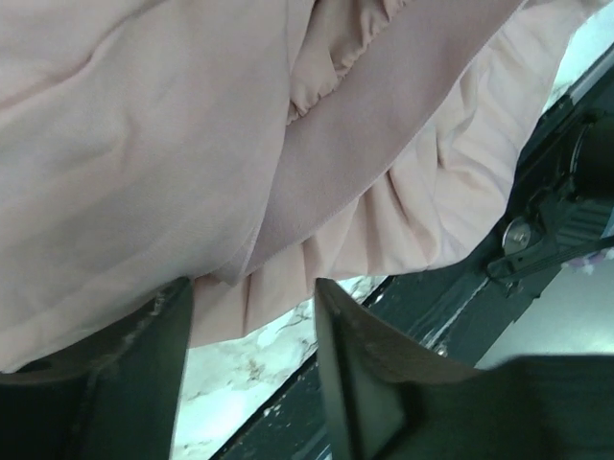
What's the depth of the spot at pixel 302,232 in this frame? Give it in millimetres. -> 158mm
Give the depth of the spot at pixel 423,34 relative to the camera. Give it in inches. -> 6.5in
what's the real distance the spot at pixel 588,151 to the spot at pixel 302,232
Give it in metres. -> 0.245m
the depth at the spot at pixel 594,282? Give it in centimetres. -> 39.8cm
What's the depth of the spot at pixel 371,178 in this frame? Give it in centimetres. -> 16.3cm
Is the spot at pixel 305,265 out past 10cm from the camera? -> Yep
